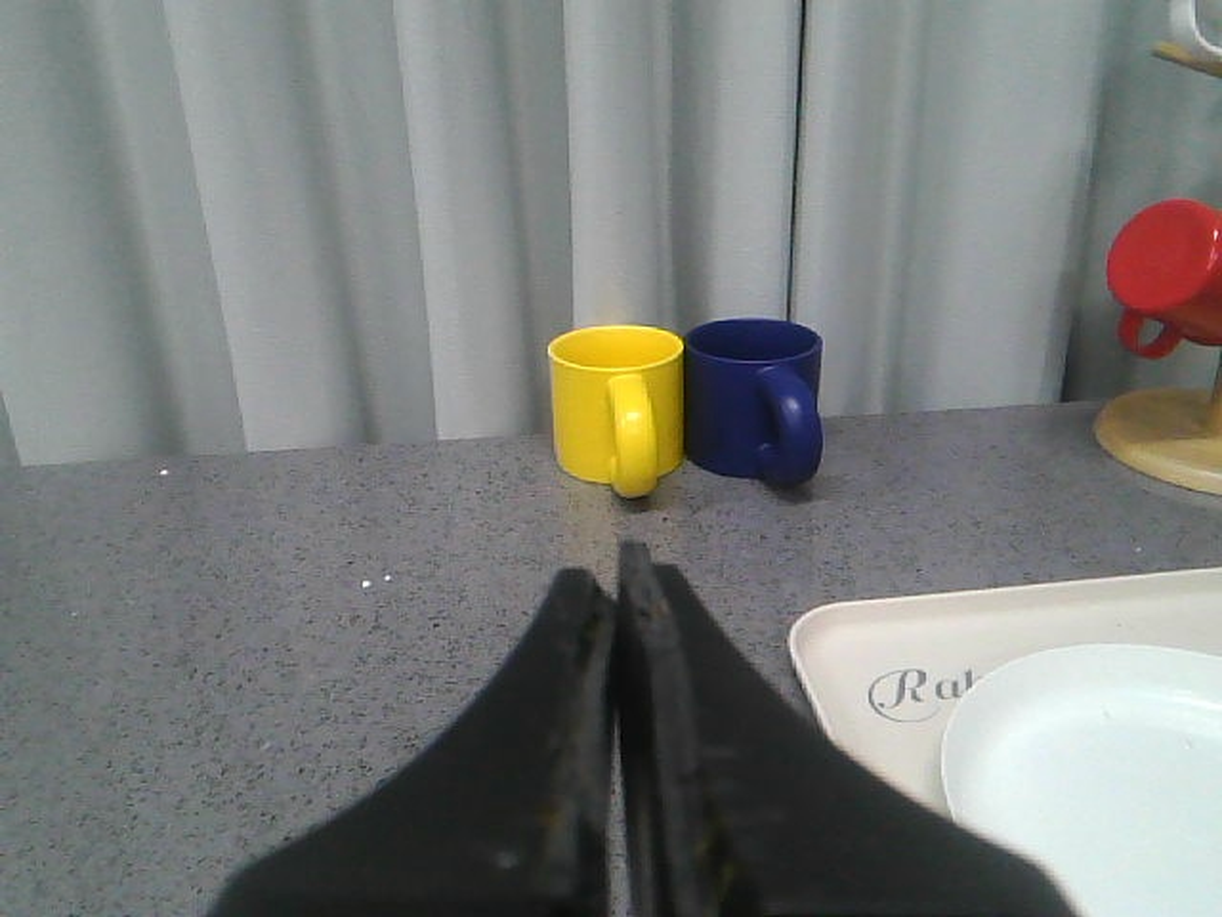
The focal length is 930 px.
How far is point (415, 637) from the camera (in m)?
0.464
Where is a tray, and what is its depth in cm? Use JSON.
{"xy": [884, 667], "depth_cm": 42.5}
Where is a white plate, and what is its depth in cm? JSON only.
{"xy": [1083, 749], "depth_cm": 37.5}
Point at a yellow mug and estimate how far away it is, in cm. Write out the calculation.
Location: (617, 373)
Edge pixels: (552, 410), (680, 410)
Size in pixels = 680 − 552 = 128 px
True size ≈ 8.3 cm
Distance = focal length × true size ÷ size in pixels = 930 × 8.3 ÷ 128 = 60.3 cm
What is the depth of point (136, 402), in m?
0.668
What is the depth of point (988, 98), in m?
0.607
